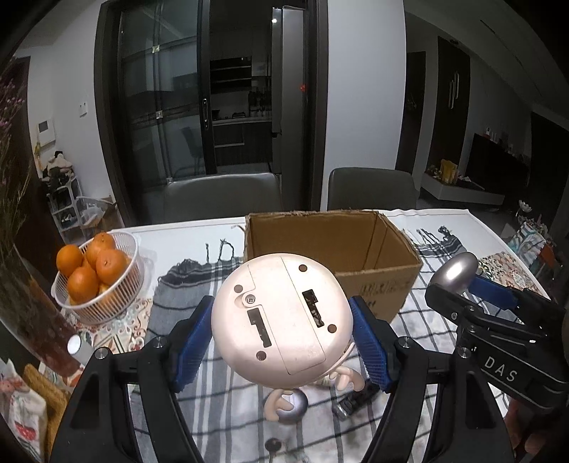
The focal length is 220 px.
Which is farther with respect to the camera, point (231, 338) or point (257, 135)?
point (257, 135)

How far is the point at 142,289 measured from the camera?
402 mm

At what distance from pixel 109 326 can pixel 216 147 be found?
3.14 meters

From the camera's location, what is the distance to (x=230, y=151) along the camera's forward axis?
3.01m

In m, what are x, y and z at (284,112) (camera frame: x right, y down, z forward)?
(0.017, -0.925, 1.360)

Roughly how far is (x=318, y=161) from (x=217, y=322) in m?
1.43

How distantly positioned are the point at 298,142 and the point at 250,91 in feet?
7.05

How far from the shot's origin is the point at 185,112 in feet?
3.75

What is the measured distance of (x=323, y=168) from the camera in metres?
1.41

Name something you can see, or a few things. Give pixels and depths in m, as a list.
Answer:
- round pink toy (281, 317): 0.092 m

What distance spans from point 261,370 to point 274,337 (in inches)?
0.61

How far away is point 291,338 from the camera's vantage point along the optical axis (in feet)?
0.28

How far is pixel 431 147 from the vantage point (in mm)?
2094

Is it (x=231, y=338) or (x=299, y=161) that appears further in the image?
(x=299, y=161)

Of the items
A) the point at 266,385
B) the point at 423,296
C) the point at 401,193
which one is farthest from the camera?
the point at 401,193

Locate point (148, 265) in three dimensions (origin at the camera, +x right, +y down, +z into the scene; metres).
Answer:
(-0.328, 0.057, 0.463)

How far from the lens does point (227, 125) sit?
2.78m

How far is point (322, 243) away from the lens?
0.38 meters
